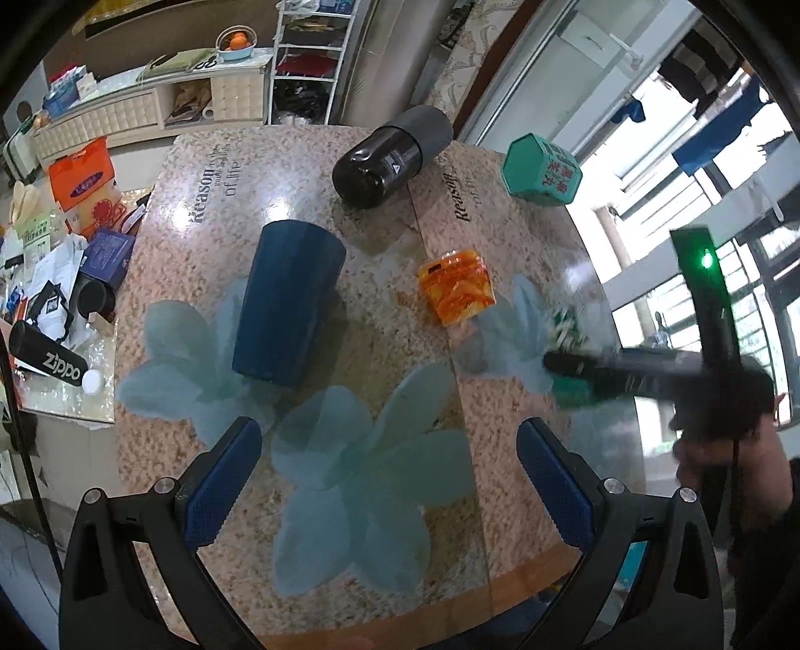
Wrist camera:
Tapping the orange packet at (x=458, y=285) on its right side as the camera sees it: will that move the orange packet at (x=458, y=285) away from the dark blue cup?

no

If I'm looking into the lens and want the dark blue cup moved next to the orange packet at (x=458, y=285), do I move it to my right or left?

left

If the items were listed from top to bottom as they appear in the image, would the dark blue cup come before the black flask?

no

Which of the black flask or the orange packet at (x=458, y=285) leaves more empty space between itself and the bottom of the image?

the black flask

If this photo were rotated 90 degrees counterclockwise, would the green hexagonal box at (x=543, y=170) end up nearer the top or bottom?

top

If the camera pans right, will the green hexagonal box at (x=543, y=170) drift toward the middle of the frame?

yes

